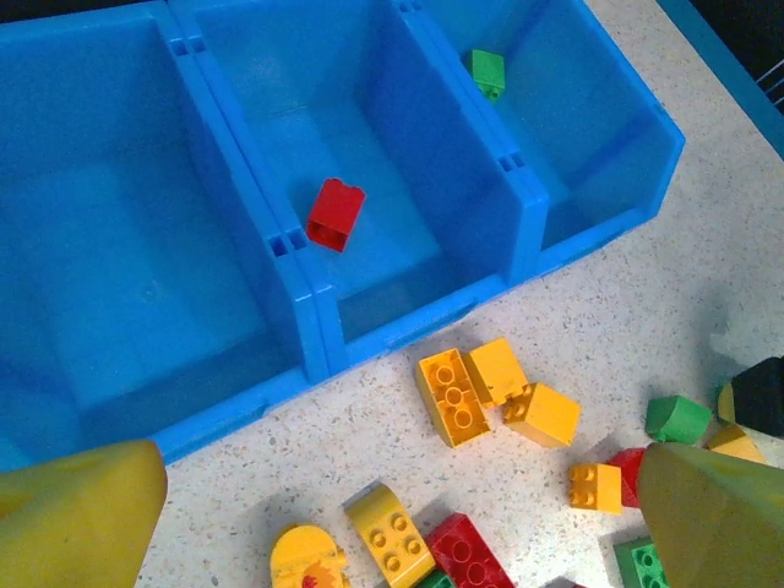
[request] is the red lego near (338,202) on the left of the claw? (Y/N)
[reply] Y.
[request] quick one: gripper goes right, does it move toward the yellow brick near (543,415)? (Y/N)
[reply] Y.
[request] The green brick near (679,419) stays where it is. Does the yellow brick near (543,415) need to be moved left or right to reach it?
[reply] right
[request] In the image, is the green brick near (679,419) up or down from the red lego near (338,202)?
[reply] down
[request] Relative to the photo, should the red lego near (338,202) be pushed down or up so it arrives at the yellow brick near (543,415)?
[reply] down
